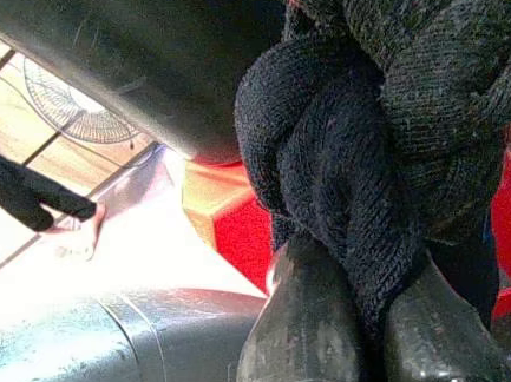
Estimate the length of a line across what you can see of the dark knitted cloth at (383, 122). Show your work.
Real size ≈ 4.5 cm
Edge pixels: (252, 66), (500, 172)
Size in pixels = √((500 − 252)² + (172 − 66)²) = 270 px
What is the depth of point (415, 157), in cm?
7.3
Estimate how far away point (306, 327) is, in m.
0.061
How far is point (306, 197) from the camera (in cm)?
7.4
